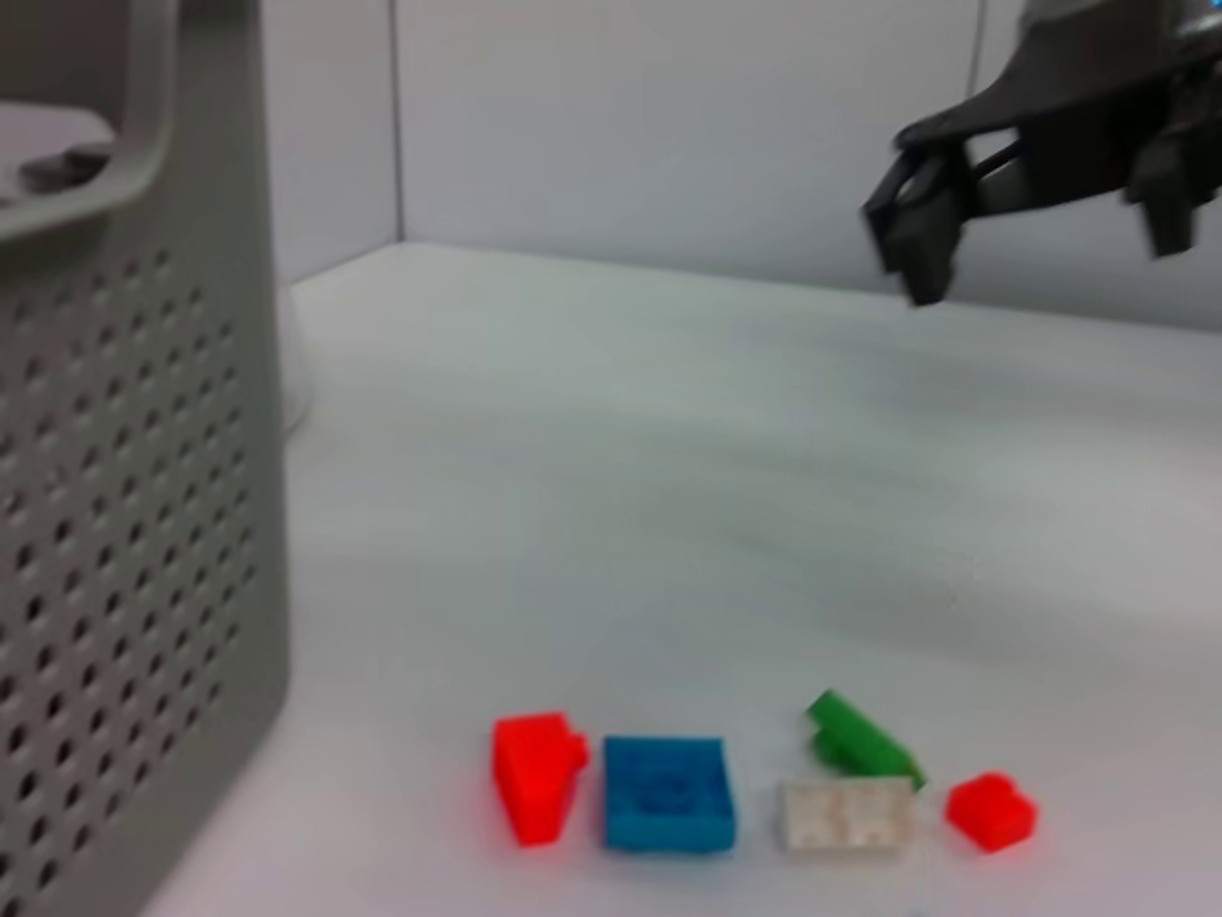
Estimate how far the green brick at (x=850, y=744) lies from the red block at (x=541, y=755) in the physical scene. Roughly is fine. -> about 8 cm
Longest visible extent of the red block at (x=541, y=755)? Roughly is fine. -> about 3 cm
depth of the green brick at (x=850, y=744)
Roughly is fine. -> about 31 cm
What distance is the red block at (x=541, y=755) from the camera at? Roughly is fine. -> about 29 cm
